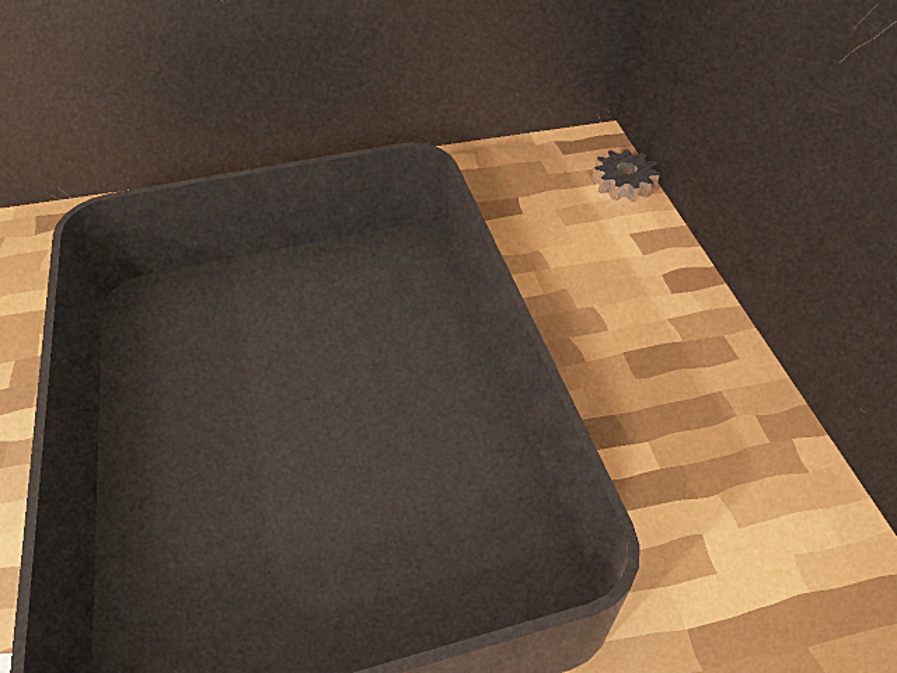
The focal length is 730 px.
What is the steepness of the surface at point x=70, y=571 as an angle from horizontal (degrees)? 90°
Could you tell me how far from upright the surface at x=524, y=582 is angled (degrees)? 90°
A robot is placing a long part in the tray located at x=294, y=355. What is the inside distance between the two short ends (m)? 0.31 m
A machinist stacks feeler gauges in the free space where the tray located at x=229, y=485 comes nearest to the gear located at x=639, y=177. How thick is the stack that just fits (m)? 0.12 m
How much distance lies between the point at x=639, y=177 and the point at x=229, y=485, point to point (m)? 0.36 m
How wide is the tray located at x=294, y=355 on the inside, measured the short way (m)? 0.23 m
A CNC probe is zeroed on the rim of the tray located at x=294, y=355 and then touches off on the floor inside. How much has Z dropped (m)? 0.06 m
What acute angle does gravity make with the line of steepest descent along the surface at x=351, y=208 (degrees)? 0°
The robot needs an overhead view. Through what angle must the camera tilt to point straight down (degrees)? 40°
